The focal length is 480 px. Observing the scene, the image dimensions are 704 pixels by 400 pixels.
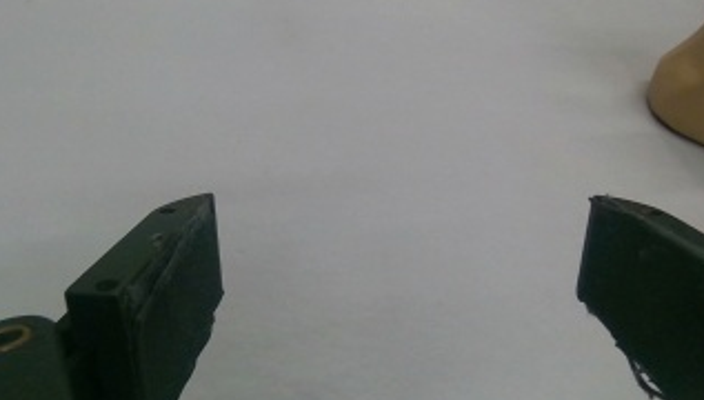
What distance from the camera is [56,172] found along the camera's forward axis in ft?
0.562

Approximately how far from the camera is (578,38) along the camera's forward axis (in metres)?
0.338

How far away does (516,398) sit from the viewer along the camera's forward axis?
156 millimetres

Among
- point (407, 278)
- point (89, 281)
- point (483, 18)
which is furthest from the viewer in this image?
point (483, 18)

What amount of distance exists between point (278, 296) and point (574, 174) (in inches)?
6.39

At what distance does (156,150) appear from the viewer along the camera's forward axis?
0.617 ft

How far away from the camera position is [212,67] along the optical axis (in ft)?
0.745

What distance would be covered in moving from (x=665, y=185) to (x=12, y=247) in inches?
11.42

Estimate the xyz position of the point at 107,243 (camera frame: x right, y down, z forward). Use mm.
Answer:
(-81, 14, 158)

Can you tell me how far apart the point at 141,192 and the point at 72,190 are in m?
0.023

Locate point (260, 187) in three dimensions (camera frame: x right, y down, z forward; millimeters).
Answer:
(-35, -5, 188)

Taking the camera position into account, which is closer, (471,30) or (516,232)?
(516,232)

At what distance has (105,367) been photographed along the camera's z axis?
0.066 meters

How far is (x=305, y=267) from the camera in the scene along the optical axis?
169 millimetres

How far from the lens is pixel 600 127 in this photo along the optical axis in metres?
0.272

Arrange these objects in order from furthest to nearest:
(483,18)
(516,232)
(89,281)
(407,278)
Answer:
(483,18), (516,232), (407,278), (89,281)

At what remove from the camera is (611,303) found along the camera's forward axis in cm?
9.0

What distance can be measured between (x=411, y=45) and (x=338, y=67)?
0.055 meters

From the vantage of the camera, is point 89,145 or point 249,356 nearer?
point 249,356

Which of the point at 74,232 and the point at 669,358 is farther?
the point at 74,232

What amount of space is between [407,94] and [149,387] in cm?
20.6

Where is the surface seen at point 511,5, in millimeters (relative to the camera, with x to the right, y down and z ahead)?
(114, -138, 346)

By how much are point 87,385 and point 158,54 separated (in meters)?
0.192
